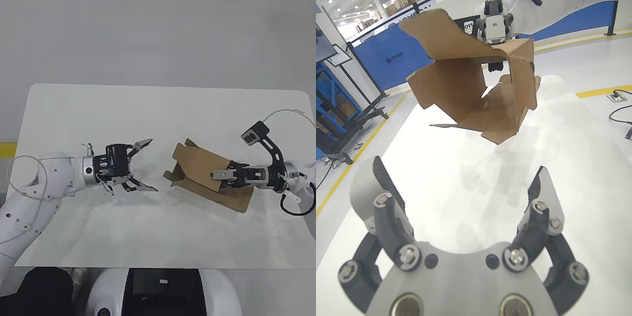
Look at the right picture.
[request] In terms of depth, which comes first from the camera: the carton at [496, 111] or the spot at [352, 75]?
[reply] The carton at [496, 111]
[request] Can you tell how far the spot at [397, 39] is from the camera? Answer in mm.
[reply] About 2376 mm
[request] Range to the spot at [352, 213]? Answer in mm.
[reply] About 309 mm
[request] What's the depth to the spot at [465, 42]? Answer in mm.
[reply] About 107 mm
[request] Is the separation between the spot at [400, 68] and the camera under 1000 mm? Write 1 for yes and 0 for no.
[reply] 0
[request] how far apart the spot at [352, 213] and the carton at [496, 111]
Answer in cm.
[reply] About 39.3 cm
